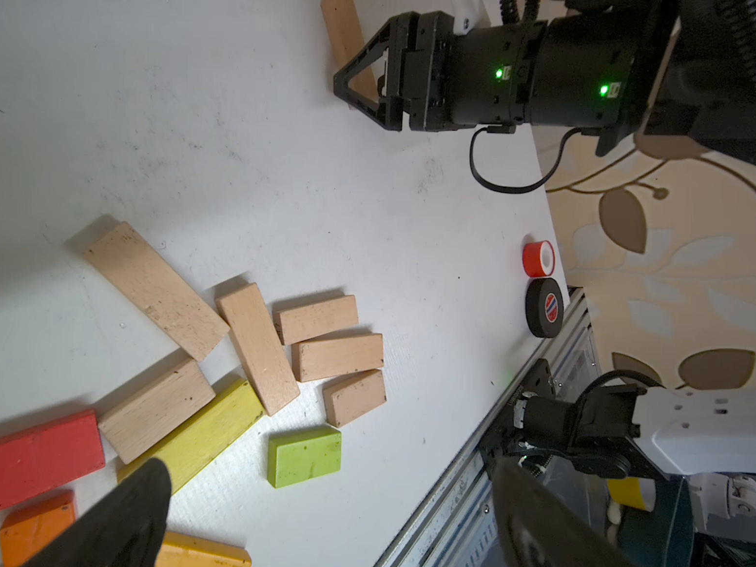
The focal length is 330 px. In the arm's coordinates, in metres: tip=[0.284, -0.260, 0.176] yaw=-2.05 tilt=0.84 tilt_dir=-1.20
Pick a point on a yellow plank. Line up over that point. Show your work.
Yellow plank: pixel (192, 445)
Where the gripper would land: (199, 398)
Offset right in the image ≈ -0.003 m
Offset up in the image ≈ -0.027 m
Image right, in the arm's axes = (cos(yaw), sin(yaw)) = (cos(-2.05), sin(-2.05)) = (-0.461, -0.887)
Image up, in the arm's axes = (-sin(yaw), cos(yaw)) = (0.887, -0.461)
Move = offset right × image right + offset up × image up = -0.003 × (-0.461, -0.887) + (-0.027) × (0.887, -0.461) = (-0.023, 0.015) m
Goal = tip + move = (0.284, -0.260) + (-0.023, 0.015) = (0.261, -0.245) m
Distance to move = √((-0.023)² + 0.015²) = 0.027 m
Lined up before moving (within 0.02 m)? 0.027 ≥ 0.02, so no
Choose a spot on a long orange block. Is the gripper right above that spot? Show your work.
Long orange block: pixel (32, 525)
Where the gripper would land: (199, 398)
Offset right in the image ≈ -0.077 m
Offset up in the image ≈ -0.050 m
Image right, in the arm's axes = (cos(yaw), sin(yaw)) = (cos(-2.05), sin(-2.05)) = (-0.461, -0.887)
Image up, in the arm's axes = (-sin(yaw), cos(yaw)) = (0.887, -0.461)
Move = offset right × image right + offset up × image up = -0.077 × (-0.461, -0.887) + (-0.050) × (0.887, -0.461) = (-0.009, 0.091) m
Goal = tip + move = (0.284, -0.260) + (-0.009, 0.091) = (0.275, -0.169) m
Distance to move = √((-0.009)² + 0.091²) = 0.091 m
Lined up (within 0.02 m)? 0.091 ≥ 0.02, so no
